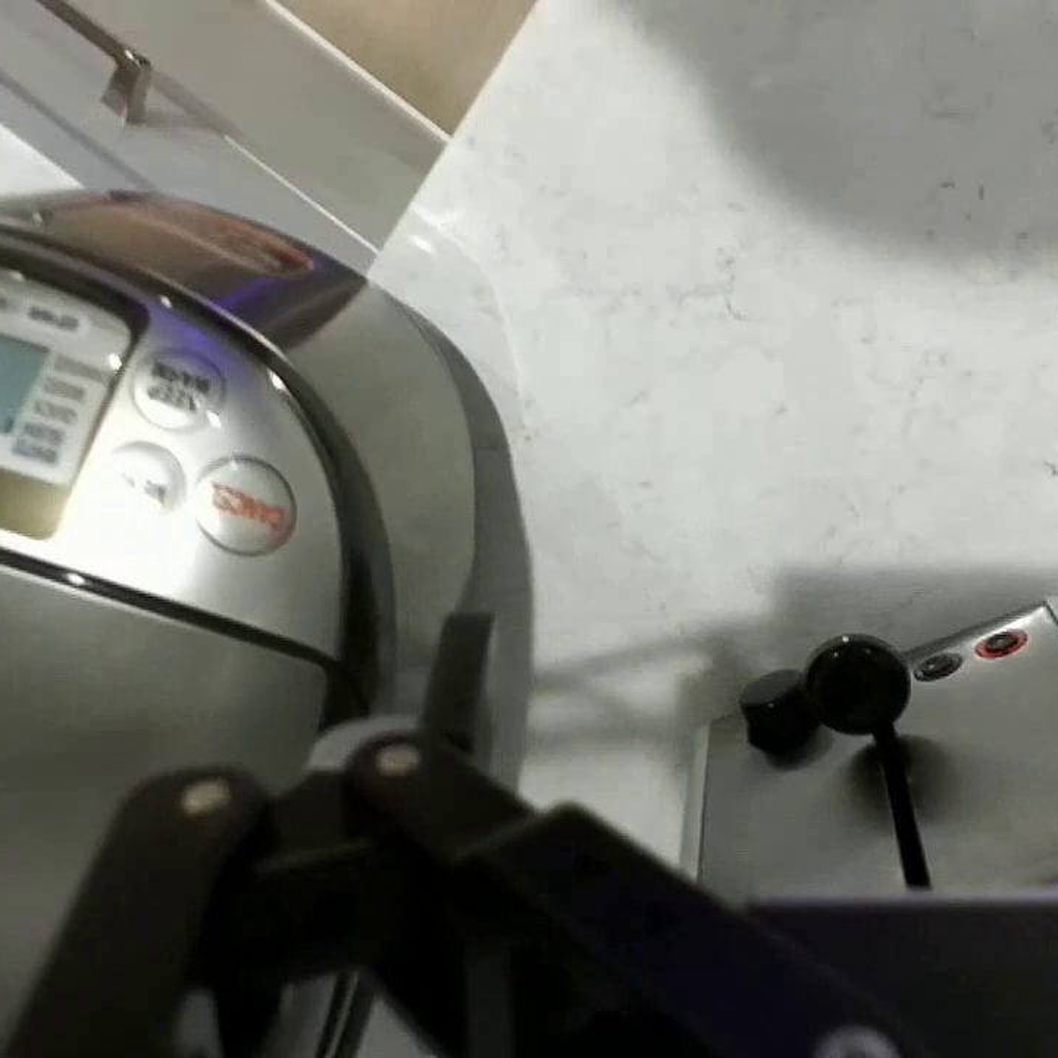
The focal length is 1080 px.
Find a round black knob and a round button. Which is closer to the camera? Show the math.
Round black knob: pixel (855, 685), depth ~ 33.5 cm
Round button: pixel (241, 501), depth ~ 25.1 cm
Depths: 25.1 < 33.5
Answer: round button
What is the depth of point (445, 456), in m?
0.348
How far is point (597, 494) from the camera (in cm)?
41.2
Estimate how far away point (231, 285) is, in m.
0.281
